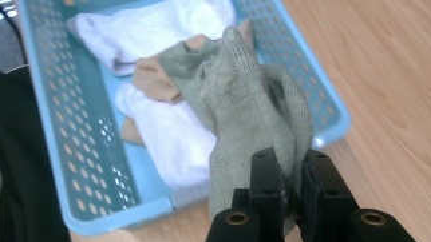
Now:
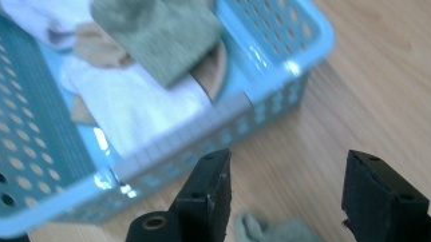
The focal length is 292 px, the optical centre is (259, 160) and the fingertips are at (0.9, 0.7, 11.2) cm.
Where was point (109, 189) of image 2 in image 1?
[166, 211]
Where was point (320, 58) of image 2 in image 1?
[340, 136]
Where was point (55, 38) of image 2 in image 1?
[118, 65]
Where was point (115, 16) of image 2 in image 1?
[178, 66]
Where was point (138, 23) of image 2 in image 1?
[195, 74]
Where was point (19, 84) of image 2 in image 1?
[83, 101]
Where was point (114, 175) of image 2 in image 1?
[171, 201]
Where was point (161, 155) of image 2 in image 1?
[209, 193]
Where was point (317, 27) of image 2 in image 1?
[339, 111]
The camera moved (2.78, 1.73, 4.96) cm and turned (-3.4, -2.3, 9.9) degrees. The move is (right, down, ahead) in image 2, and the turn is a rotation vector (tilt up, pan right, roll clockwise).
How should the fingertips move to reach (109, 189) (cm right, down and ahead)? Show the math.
Same point in image 1: (166, 211)
Lens distortion: small
Corrected for the turn = (166, 211) rotated by (3.4, 2.3, -9.9) degrees = (188, 207)
Parallax in x = 188 − 109 = 79 px
Pixels from centre = 188 − 259 = -71 px
Depth = (focal length × move right − pixels from centre × move ahead) / parallax = (292 × 2.78 − (-71) × 4.96) / 79 = (811.76 − (-352.16)) / 79 = 1163.92 / 79 = 14.7 cm
Right of the camera = (x − centre x) × depth / focal length = (109 − 259) × 14.7 / 292 = -7.6 cm
Down from the camera = (y − centre y) × depth / focal length = (189 − 160) × 14.7 / 292 = 1.5 cm
From the fingertips = (right, down, depth) − fingertips = (-7.6, 1.5, 14.7) − (0.9, 0.7, 11.2) = (-8.5, 0.8, 3.5) cm
Between the fingers? no
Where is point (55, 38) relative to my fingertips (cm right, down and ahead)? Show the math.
Same point in image 1: (118, 65)
Lens distortion: small
Corrected for the turn = (118, 65) rotated by (3.4, 2.3, -9.9) degrees = (114, 72)
Parallax in x = 114 − 55 = 59 px
Pixels from centre = 114 − 259 = -145 px
Depth = (focal length × move right − pixels from centre × move ahead) / parallax = (292 × 2.78 − (-145) × 4.96) / 59 = (811.76 − (-719.2)) / 59 = 1530.96 / 59 = 25.9 cm
Right of the camera ≈ -18.3 cm
Down from the camera ≈ -11.0 cm
From the fingertips = (right, down, depth) − fingertips = (-18.3, -11.0, 25.9) − (0.9, 0.7, 11.2) = (-19.2, -11.7, 14.7) cm
Between the fingers? no
